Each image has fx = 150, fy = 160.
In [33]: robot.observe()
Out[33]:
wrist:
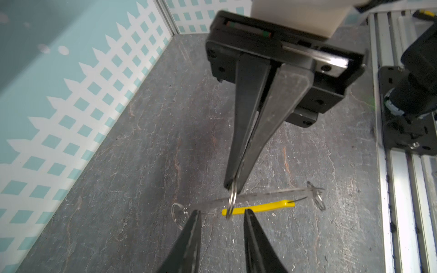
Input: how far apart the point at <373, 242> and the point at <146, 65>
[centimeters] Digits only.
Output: 80.4
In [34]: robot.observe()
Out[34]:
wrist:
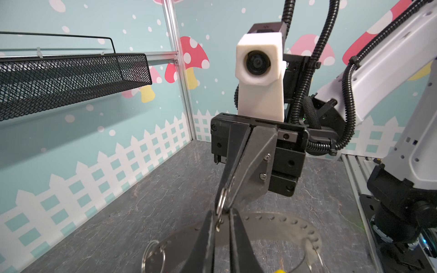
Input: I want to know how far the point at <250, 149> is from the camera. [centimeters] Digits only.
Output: 12.7
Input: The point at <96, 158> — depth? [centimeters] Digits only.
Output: 51.0
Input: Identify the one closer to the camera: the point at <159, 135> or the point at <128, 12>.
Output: point at <128, 12>
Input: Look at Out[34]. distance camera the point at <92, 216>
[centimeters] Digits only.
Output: 51.0
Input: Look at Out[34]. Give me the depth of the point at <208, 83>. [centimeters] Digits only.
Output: 76.1
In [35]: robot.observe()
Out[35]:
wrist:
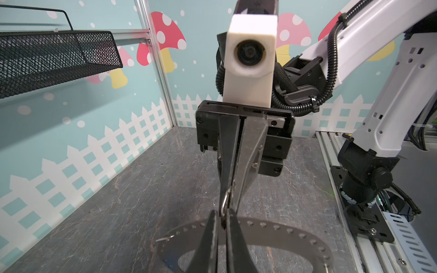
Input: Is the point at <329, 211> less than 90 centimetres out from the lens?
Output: yep
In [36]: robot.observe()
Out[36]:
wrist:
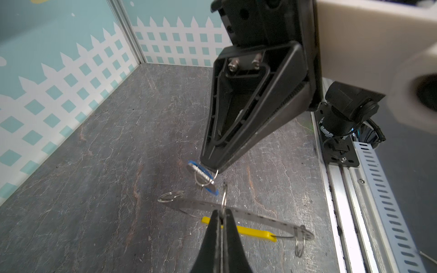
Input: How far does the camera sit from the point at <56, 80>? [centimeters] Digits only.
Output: 45.0
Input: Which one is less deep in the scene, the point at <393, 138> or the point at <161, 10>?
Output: point at <393, 138>
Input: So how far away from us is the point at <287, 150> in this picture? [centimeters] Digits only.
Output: 38.3
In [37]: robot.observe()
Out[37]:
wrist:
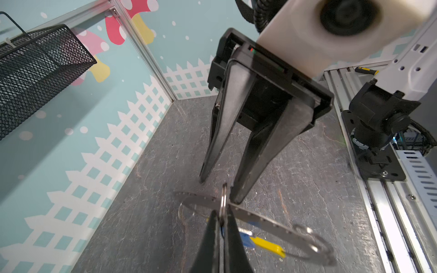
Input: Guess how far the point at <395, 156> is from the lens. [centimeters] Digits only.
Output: 33.7
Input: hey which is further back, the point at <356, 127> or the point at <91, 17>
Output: point at <91, 17>
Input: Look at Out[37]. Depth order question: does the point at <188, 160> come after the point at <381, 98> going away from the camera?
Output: yep
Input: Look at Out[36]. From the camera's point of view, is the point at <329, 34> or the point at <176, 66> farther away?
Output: point at <176, 66>
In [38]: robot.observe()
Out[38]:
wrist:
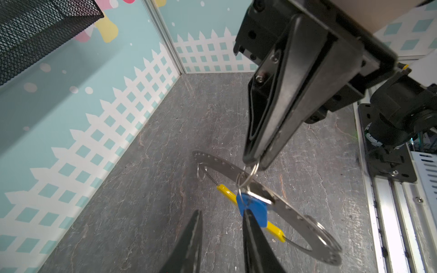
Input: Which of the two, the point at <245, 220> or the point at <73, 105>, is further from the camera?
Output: point at <73, 105>
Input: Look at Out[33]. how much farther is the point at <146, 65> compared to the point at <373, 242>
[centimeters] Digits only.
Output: 40.3
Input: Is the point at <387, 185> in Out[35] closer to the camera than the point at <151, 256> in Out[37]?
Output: yep
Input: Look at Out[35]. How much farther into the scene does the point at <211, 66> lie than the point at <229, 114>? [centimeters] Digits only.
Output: 53.2
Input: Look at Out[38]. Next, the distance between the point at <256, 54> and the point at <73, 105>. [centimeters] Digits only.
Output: 56.7
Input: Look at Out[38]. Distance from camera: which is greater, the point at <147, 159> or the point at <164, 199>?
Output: point at <147, 159>
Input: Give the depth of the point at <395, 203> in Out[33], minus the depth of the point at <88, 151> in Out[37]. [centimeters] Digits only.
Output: -25.1
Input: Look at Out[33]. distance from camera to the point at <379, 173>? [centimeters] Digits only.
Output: 27.5
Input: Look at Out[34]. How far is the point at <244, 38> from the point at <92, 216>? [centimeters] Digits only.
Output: 68.3
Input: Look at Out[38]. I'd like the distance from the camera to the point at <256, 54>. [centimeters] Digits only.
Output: 13.7
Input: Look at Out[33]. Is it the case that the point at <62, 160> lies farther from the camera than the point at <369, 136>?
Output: yep
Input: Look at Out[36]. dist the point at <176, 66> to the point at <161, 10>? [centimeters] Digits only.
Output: 18.8
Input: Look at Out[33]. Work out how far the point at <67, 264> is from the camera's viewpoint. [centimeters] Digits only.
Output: 34.5
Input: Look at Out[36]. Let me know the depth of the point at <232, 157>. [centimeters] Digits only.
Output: 9.3
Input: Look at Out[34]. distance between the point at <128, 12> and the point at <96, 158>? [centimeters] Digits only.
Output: 50.1
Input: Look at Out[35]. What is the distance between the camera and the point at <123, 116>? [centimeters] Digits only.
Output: 61.9
